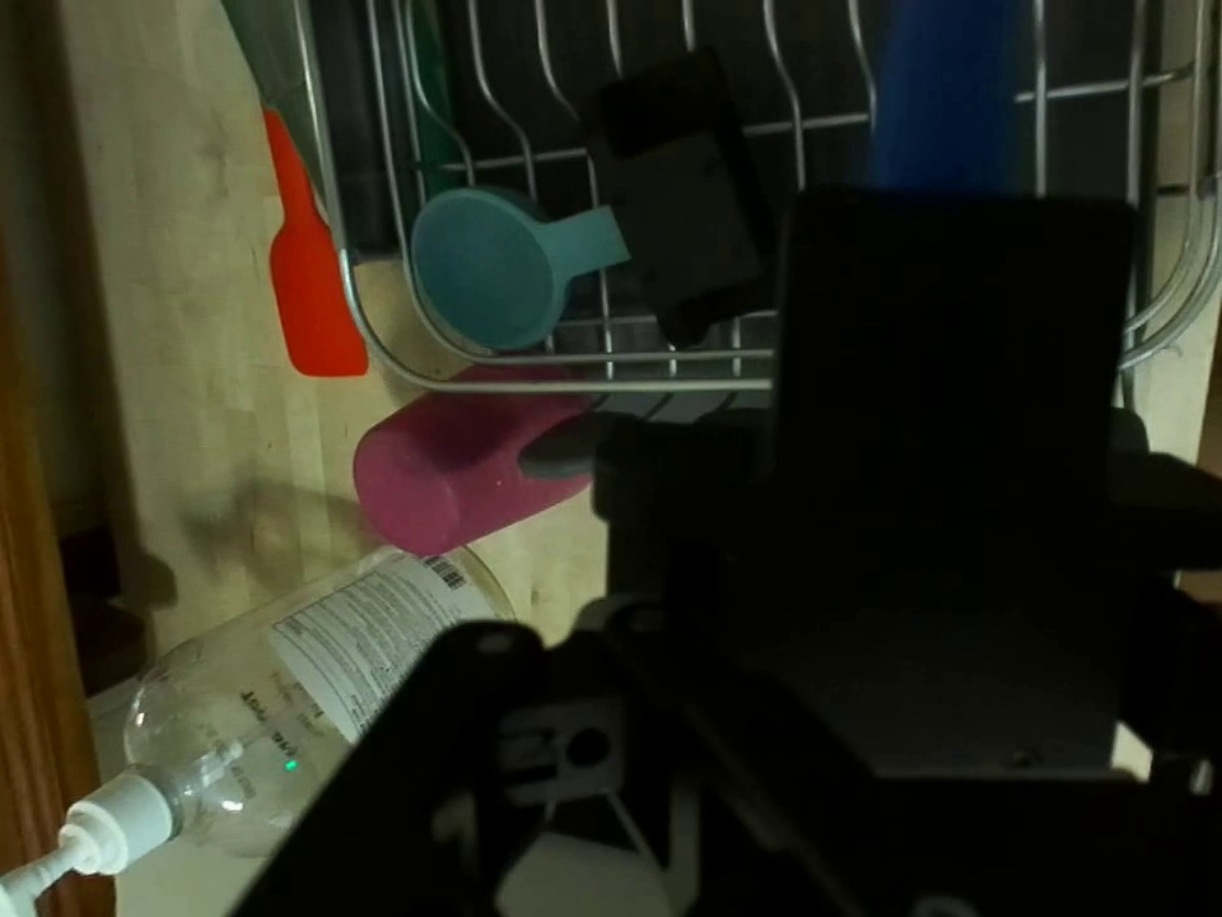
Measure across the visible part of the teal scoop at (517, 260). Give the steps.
Physical size: about 6.8 cm
Opposite edges: (503, 351), (527, 199)
Size in pixels = sqrt((527 - 503)^2 + (351 - 199)^2) = 154 px
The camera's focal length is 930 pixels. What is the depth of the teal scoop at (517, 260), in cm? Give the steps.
Distance = focal length * physical size / size in pixels = 930 * 6.8 / 154 = 41.1 cm
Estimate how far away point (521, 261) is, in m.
0.386
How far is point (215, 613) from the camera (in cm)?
62.4
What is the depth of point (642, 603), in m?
0.125
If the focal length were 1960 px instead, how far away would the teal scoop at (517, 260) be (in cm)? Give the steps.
Distance = focal length * physical size / size in pixels = 1960 * 6.8 / 154 = 86.5 cm
